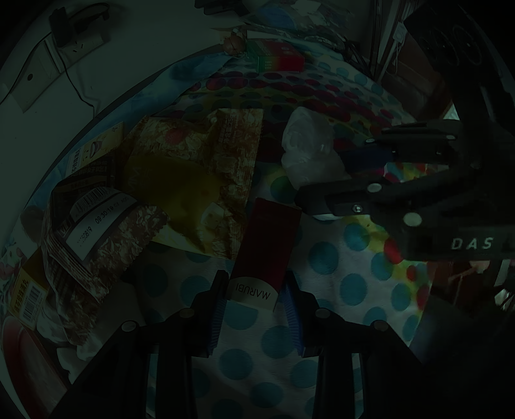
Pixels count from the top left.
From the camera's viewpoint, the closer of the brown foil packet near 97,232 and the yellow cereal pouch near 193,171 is the brown foil packet.
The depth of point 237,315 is 12.6 centimeters.
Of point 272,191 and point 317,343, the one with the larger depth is point 272,191.
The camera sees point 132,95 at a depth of 22.5 centimeters.
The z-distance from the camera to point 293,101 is 19.2 centimeters.
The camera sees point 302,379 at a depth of 10.7 centimeters.
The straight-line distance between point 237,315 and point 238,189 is 9.0 centimeters.
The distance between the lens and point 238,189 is 14.4 centimeters.
